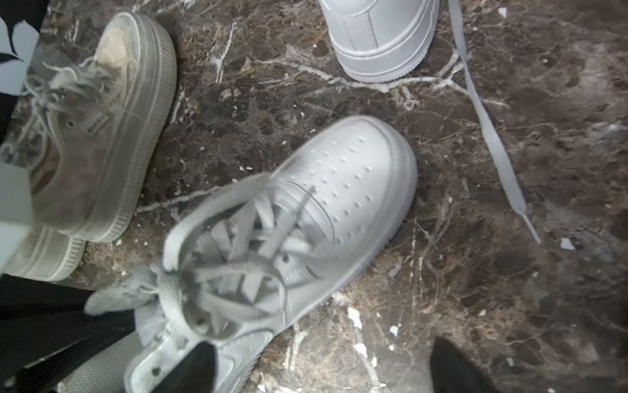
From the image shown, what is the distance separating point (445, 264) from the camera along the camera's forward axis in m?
0.19

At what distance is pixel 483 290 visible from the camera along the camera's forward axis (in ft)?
0.57

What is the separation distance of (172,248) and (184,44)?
0.29 metres

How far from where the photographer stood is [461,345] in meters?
0.17

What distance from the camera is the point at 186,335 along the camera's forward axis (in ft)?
0.45

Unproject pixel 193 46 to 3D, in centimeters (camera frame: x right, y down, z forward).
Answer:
(-14.5, -16.9, 33.7)

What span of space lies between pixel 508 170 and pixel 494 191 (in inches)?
0.58

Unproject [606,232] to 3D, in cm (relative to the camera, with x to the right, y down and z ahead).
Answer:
(16.7, 1.9, 15.6)

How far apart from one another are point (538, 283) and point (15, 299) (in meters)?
0.28

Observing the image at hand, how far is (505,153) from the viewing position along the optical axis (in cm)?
17.9

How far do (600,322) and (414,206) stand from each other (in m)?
0.11

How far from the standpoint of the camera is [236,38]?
309mm

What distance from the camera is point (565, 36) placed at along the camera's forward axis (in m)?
0.18

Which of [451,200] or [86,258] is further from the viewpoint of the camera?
[86,258]

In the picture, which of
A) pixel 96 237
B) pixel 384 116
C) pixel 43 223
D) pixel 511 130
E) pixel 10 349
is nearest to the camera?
pixel 10 349

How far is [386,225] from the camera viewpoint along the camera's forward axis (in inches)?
7.02

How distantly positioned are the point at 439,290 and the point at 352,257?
0.07 m

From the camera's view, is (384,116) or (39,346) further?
(384,116)

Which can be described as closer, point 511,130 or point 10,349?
point 10,349

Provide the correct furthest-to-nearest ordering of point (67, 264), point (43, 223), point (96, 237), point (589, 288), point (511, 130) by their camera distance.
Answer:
point (67, 264), point (96, 237), point (43, 223), point (511, 130), point (589, 288)

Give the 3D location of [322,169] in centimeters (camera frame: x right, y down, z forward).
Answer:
(0.6, -1.6, 18.1)

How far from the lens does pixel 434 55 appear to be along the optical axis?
21.6cm

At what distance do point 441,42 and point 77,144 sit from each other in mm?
343
